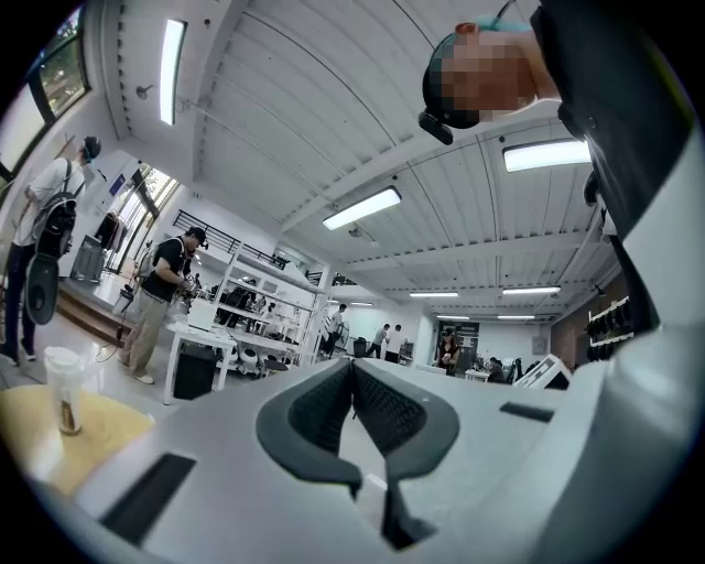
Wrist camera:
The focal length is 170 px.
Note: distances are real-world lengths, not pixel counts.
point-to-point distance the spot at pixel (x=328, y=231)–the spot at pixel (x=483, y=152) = 2.7 metres
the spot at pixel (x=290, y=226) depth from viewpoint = 2.9 metres
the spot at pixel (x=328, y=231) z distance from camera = 3.2 metres
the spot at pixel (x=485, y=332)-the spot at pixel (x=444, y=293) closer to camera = The spot at pixel (x=444, y=293)
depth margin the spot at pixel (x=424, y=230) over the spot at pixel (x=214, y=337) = 1.3 metres
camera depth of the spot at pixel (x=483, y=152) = 1.1 metres
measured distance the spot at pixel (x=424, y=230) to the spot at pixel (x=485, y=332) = 5.0 metres
